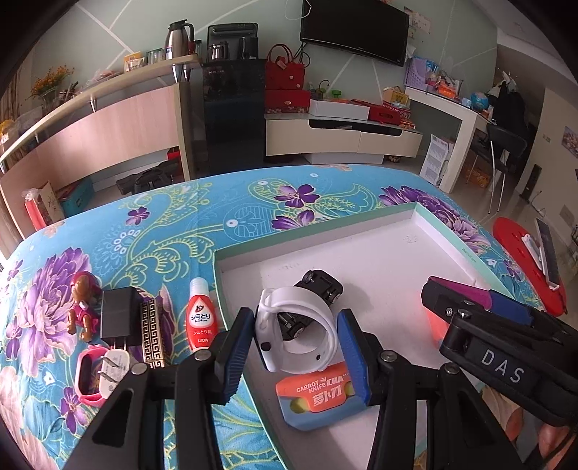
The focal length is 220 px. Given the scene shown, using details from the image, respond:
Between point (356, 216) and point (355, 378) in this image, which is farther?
point (356, 216)

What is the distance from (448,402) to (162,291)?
244 millimetres

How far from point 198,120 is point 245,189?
1.208 meters

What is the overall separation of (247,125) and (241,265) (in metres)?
1.091

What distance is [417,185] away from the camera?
0.397 meters

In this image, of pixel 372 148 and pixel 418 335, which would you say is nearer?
pixel 418 335

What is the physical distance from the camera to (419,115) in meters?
1.581

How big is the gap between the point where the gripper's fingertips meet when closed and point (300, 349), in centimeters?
5.7

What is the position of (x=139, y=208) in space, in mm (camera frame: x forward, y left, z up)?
(284, 242, 73)

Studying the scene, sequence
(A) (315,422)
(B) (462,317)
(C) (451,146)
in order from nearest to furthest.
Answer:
(B) (462,317), (A) (315,422), (C) (451,146)

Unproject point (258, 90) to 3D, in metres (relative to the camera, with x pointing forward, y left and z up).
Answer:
(0.901, 0.181, 0.841)

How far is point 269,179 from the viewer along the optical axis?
35.0 cm

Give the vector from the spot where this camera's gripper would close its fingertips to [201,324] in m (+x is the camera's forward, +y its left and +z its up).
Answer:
(0.033, 0.074, -0.022)

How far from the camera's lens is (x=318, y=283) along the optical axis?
0.184 metres

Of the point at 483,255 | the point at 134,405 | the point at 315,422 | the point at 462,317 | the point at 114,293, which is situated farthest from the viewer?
the point at 483,255

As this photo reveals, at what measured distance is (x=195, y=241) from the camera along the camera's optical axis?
25.0 cm

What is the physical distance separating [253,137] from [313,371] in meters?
1.226

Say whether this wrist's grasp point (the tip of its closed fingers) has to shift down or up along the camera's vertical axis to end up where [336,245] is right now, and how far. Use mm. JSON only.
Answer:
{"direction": "up", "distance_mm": 46}

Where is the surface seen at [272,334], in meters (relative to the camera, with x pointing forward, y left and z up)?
(0.111, 0.011, -0.042)

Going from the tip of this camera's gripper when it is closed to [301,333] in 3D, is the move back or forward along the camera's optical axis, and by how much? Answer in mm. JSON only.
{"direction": "forward", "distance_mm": 47}

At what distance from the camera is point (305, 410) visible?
0.119 metres

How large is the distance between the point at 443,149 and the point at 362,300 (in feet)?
5.617

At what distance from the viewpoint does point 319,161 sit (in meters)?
1.428

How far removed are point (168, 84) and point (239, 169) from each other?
2.679 ft

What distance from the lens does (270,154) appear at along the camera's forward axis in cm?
123.1

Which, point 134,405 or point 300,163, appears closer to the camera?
point 134,405

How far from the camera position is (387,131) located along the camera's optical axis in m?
1.365
